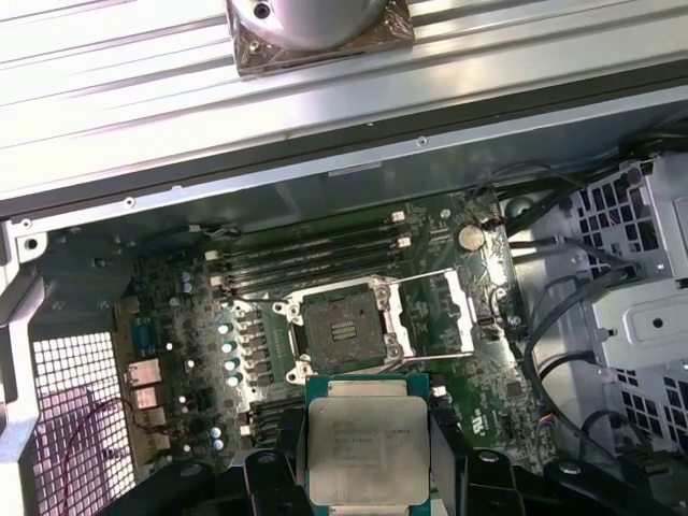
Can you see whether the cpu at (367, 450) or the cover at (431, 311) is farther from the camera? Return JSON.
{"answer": "cover"}

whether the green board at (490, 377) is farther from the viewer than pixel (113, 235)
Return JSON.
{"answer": true}

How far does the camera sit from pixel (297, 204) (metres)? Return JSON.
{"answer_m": 0.294}

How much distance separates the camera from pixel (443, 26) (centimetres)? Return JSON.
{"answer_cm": 38.1}

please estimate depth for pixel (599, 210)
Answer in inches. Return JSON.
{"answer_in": 12.4}

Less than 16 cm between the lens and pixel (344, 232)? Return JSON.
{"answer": false}

